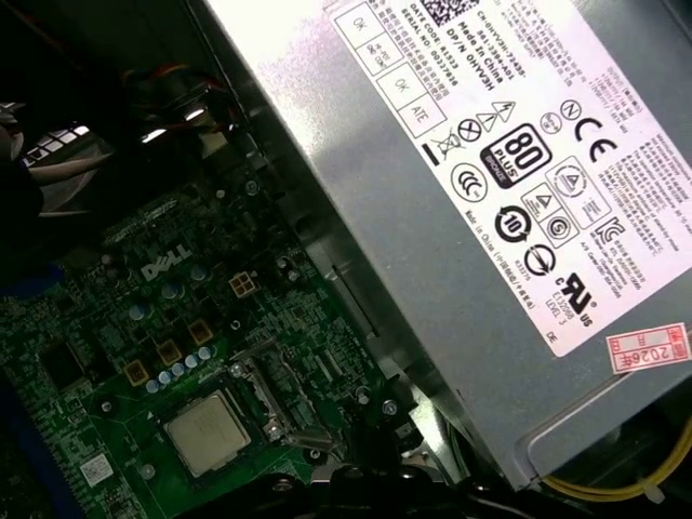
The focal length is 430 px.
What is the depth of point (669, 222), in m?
0.08
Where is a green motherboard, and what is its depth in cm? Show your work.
Pixel: (190, 362)
Opposite edges: (49, 447), (325, 285)
Span in the image = sqrt((325 - 49)^2 + (447 - 285)^2) = 320 px
True span ≈ 15.8 cm
Depth = focal length * true span / span in the image = 430 * 15.8 / 320 = 21.2 cm
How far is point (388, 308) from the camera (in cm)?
9.3
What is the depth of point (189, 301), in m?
0.22
